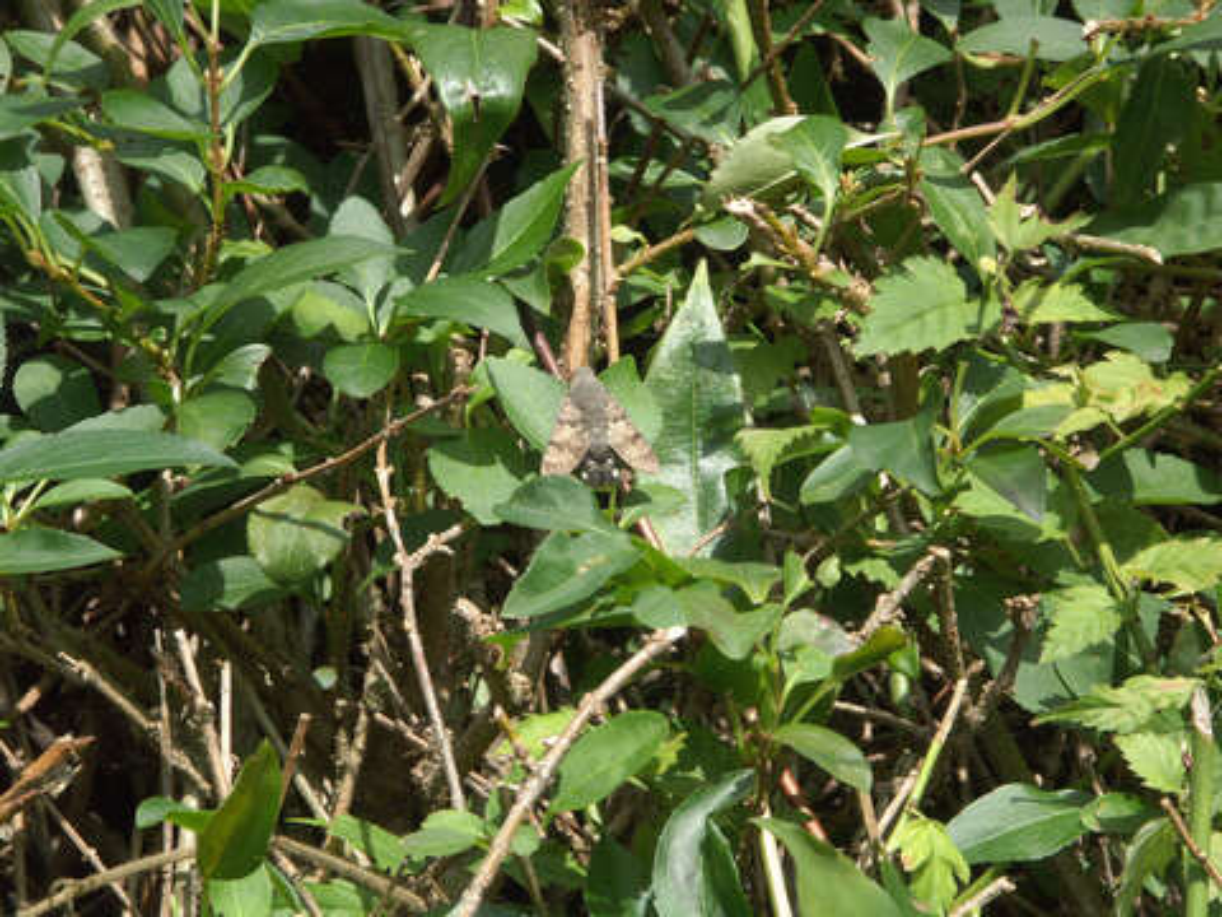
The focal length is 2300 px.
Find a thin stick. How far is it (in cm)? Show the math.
Pixel: (413, 622)
Edges: (385, 444), (456, 808)
Size in pixels = sqrt((456 - 385)**2 + (808 - 444)**2) = 371 px
Physical size ~ 9.1 cm
Distance from the camera = focal length * physical size / size in pixels = 2300 * 9.1 / 371 = 56.4 cm
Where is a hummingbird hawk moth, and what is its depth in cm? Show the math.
Pixel: (594, 436)
Edges: (568, 385), (622, 477)
Size in pixels = sqrt((622 - 568)**2 + (477 - 385)**2) = 107 px
Physical size ~ 2.4 cm
Distance from the camera = focal length * physical size / size in pixels = 2300 * 2.4 / 107 = 51.6 cm
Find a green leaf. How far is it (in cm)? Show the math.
Pixel: (696, 419)
Edges: (688, 551), (701, 266)
Size in pixels = sqrt((701 - 688)**2 + (551 - 266)**2) = 285 px
Physical size ~ 6.9 cm
Distance from the camera = focal length * physical size / size in pixels = 2300 * 6.9 / 285 = 55.7 cm
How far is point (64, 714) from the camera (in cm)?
67.8
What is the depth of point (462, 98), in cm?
56.1
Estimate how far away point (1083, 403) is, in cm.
57.2
